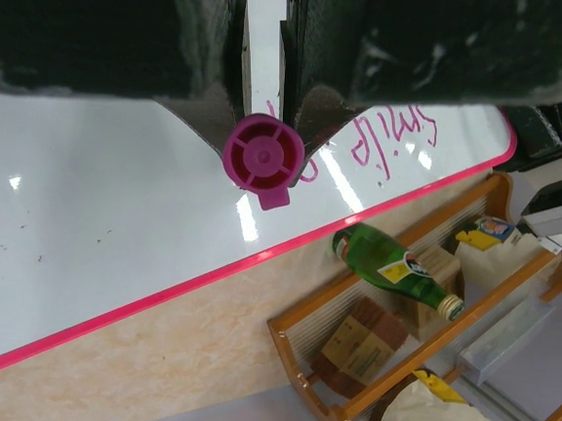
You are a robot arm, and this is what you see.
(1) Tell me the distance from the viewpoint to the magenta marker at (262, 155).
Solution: 0.080 metres
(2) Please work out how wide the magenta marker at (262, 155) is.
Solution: 0.016 metres
